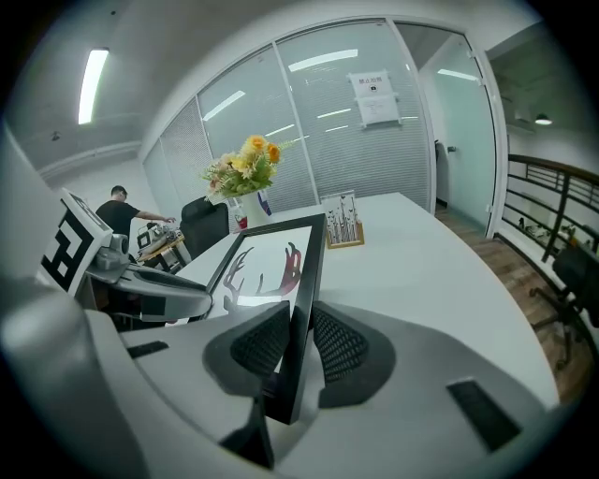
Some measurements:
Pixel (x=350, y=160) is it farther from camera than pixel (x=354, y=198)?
yes
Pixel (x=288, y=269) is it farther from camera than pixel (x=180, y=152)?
no
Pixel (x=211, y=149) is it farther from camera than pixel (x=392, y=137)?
yes
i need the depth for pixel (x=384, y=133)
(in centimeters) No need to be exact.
92
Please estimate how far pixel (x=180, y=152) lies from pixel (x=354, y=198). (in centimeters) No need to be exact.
255
